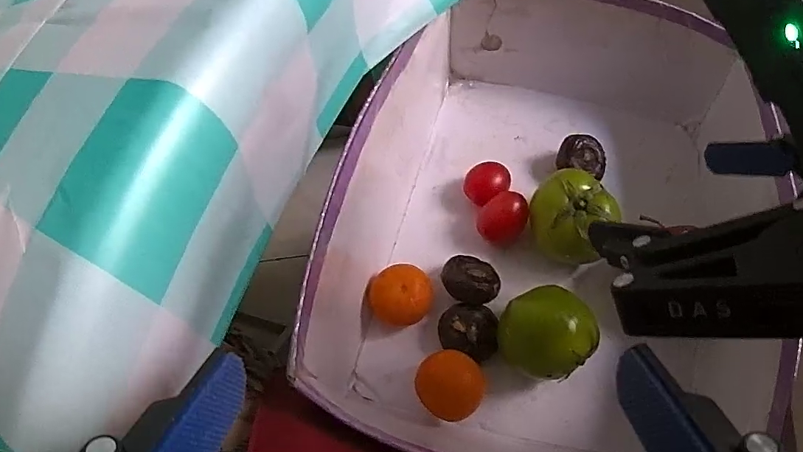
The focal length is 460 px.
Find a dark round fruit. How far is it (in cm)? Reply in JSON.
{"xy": [469, 276], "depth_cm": 27.8}
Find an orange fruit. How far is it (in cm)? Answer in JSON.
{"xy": [448, 380], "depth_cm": 24.4}
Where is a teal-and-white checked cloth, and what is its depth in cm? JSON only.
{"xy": [112, 44], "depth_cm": 11.6}
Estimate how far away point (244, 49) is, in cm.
12.6
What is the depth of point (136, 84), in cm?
10.7
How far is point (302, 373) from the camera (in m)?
0.188
